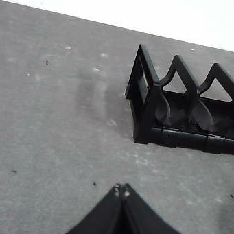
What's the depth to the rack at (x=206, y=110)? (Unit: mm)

410 millimeters

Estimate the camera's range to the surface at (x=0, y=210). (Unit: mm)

246 millimeters

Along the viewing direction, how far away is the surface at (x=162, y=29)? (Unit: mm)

749 millimeters

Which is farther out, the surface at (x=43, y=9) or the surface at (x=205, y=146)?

The surface at (x=43, y=9)

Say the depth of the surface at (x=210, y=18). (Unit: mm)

740 millimeters

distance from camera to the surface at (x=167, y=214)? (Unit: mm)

281 millimeters

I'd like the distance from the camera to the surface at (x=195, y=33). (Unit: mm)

758 millimeters

